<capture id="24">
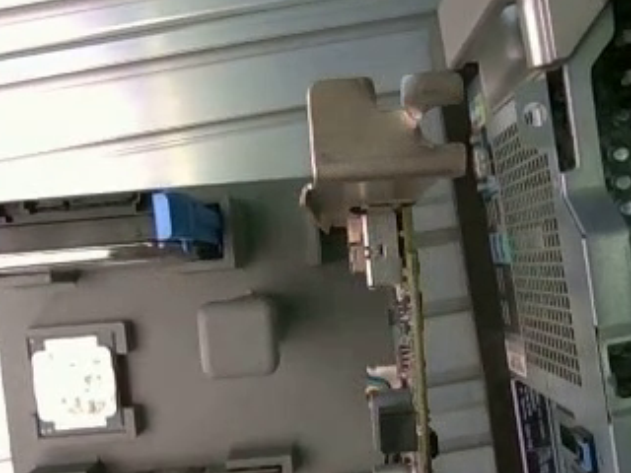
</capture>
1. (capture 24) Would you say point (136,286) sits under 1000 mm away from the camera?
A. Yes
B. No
A
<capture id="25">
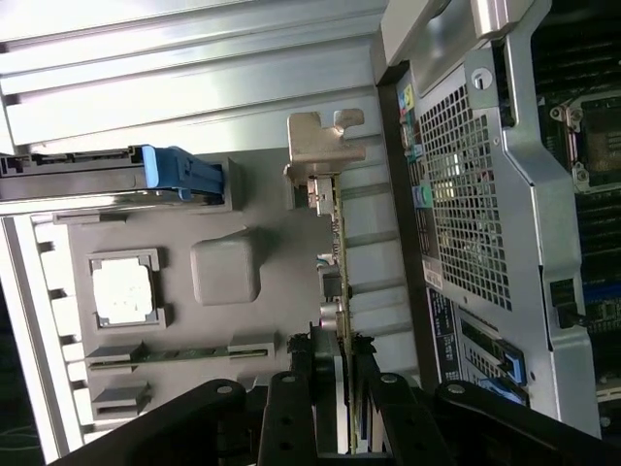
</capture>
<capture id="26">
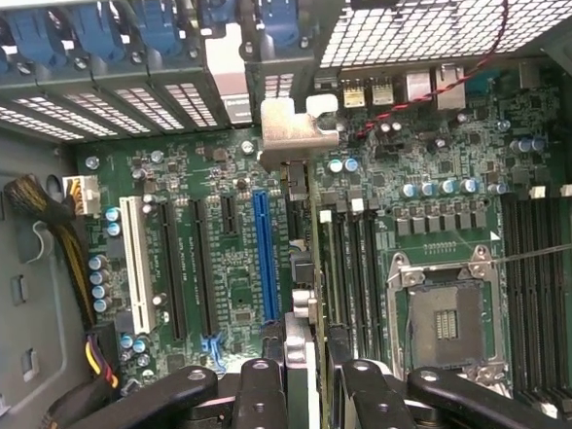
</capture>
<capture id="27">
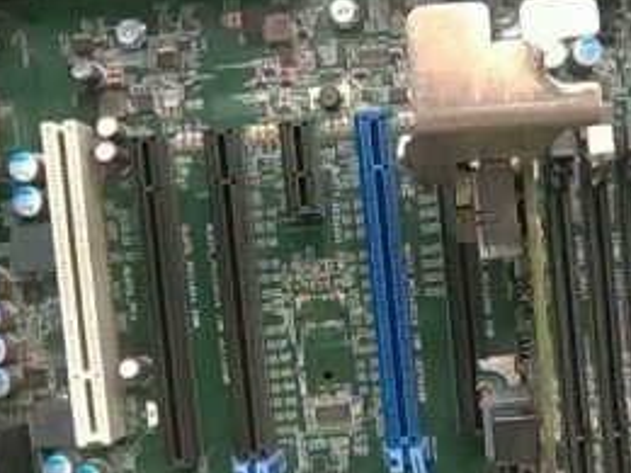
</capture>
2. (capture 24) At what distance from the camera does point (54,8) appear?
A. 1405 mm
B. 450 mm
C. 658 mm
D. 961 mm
B
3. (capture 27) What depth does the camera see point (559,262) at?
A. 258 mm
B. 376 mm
A
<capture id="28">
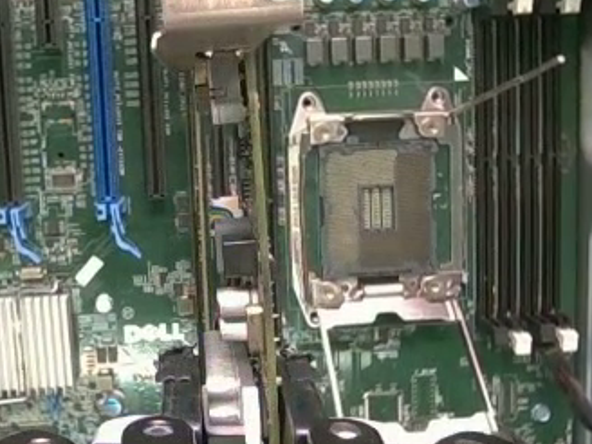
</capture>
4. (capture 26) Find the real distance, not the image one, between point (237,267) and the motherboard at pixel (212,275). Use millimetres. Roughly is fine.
17 mm
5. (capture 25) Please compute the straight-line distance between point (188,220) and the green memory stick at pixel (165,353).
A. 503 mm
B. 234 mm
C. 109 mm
C
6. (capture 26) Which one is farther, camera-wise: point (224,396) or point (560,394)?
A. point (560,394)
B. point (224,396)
A
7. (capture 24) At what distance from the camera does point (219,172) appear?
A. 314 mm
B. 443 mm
B
